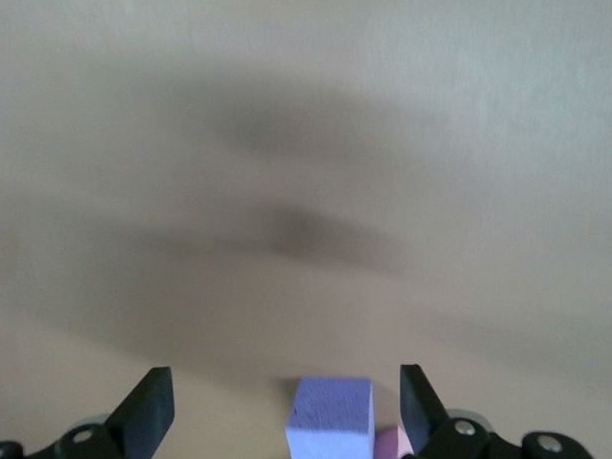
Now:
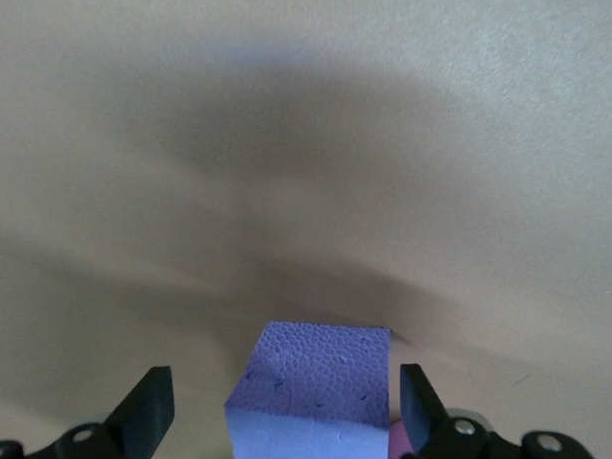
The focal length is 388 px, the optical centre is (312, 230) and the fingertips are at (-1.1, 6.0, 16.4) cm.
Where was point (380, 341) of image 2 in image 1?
[366, 388]
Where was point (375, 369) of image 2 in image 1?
[364, 404]
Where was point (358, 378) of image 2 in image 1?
[354, 409]
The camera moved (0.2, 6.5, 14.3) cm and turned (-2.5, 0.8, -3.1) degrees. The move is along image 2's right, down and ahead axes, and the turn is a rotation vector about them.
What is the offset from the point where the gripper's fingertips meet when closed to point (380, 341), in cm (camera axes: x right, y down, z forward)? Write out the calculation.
In image 1: (366, 388)
Lens distortion: small
Without the rotation = (366, 388) rotated by (2.5, -0.8, 3.1) degrees = (352, 371)
Shift in y = 371 - 341 = 30 px
Pixels from centre = 371 - 230 = 141 px
Depth = (focal length × move down - pixels from centre × move ahead) / shift = (388 × 6.5 - 141 × 14.3) / 30 = (2522 - 2016.3) / 30 = 505.7 / 30 = 16.9 cm
Right of the camera = (x - centre x) × depth / focal length = (380 - 312) × 16.9 / 388 = 3.0 cm
Down from the camera = (y - centre y) × depth / focal length = (341 - 230) × 16.9 / 388 = 4.8 cm
Offset = (right, down, depth) - fingertips = (3.0, 4.8, 16.9) - (-1.1, 6.0, 16.4) = (4.1, -1.2, 0.5) cm
Between the fingers? maybe
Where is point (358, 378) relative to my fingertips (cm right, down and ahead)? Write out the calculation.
In image 1: (354, 409)
Lens distortion: small, but the point shifts too little to triangulate reliably
Depth by eye ≈ 14.8 cm
Right of the camera = (x - centre x) × depth / focal length = (358 - 312) × 14.8 / 388 = 1.8 cm
Down from the camera = (y - centre y) × depth / focal length = (378 - 230) × 14.8 / 388 = 5.6 cm
Offset = (right, down, depth) - fingertips = (1.8, 5.6, 14.8) - (-1.1, 6.0, 16.4) = (2.9, -0.4, -1.6) cm
Between the fingers? maybe
